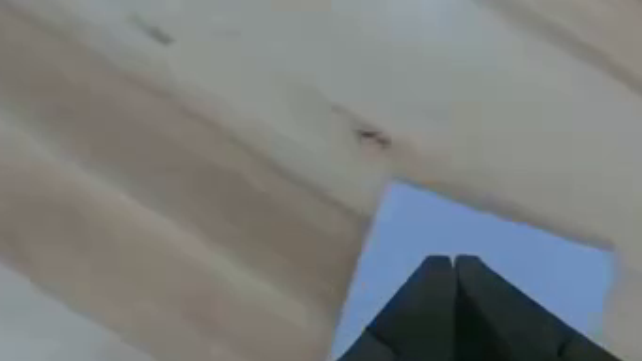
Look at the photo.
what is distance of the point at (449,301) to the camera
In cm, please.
8 cm
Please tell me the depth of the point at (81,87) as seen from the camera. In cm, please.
21 cm
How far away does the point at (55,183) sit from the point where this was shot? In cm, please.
21 cm
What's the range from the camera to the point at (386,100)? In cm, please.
19 cm
